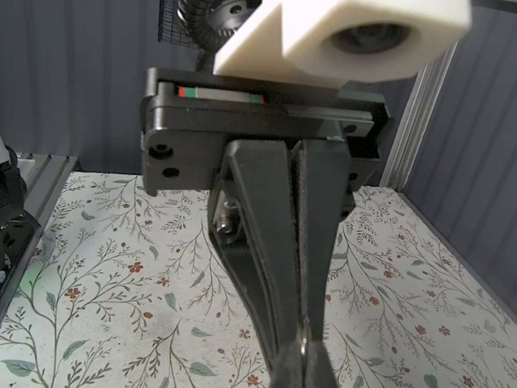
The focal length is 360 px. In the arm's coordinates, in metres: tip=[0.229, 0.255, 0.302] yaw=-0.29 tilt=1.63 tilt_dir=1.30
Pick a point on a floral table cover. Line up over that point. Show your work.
Floral table cover: pixel (123, 371)
Going straight down, the gripper lands: below the image
Offset right in the image ≈ -0.115 m
Offset up in the image ≈ 0.199 m
Image right, in the arm's axes = (cos(yaw), sin(yaw)) = (cos(-0.29), sin(-0.29)) = (0.958, -0.286)
Image up, in the arm's axes = (-sin(yaw), cos(yaw)) = (0.286, 0.958)
Move = offset right * image right + offset up * image up = -0.115 * (0.958, -0.286) + 0.199 * (0.286, 0.958) = (-0.053, 0.224) m
Goal = tip + move = (0.229, 0.255) + (-0.053, 0.224) = (0.176, 0.479) m
Length of the move = sqrt((-0.053)^2 + 0.224^2) = 0.230 m
Lined up before the move (within 0.02 m)? 0.230 >= 0.02, so no
